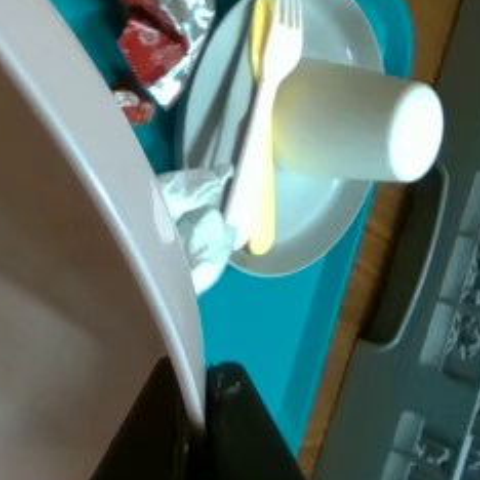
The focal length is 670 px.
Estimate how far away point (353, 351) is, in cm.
53.5
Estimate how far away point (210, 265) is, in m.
0.335
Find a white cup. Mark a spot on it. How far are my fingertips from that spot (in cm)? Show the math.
Where the fingertips would meet: at (191, 387), depth ≈ 9.5 cm
White cup: at (357, 117), depth ≈ 37.2 cm
Forward = object depth - fingertip depth = 37.2 - 9.5 = 27.7 cm
Right of the fingertips ≈ 9.0 cm
Down from the fingertips ≈ -5.2 cm
Straight-line distance = sqrt(forward^2 + right^2 + down^2) = sqrt(27.7^2 + 9.0^2 + (-5.2)^2) = 29.6 cm
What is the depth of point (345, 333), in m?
0.526
